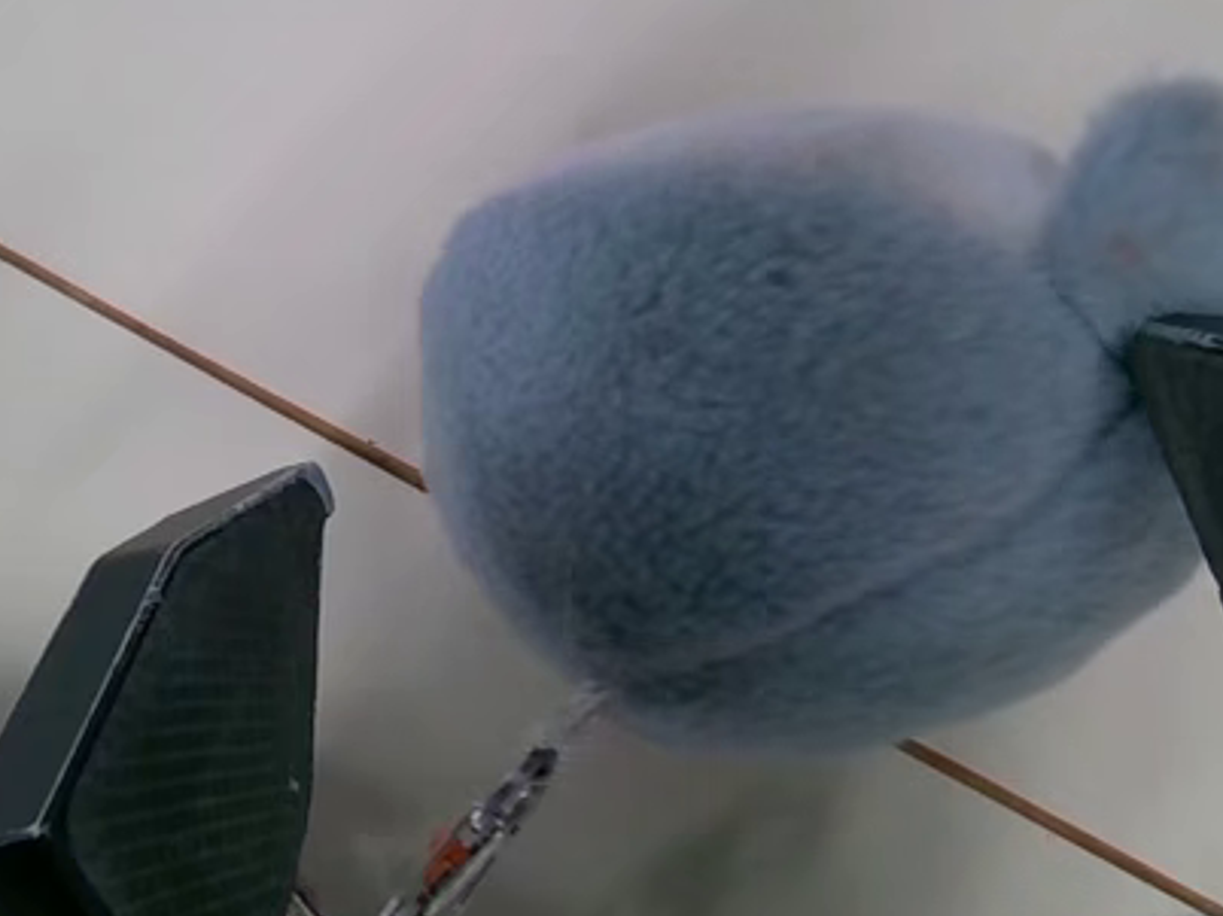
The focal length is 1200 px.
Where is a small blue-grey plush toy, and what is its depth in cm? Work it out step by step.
Position in the image: (807, 424)
Opposite edges: (918, 113), (968, 716)
Span in the image = sqrt((968 - 918)^2 + (716 - 113)^2) = 605 px
Real span: about 5.3 cm
Depth = focal length * real span / span in the image = 1200 * 5.3 / 605 = 10.5 cm
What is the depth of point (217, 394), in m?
0.179
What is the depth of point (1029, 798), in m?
0.158
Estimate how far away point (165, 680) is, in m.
0.074
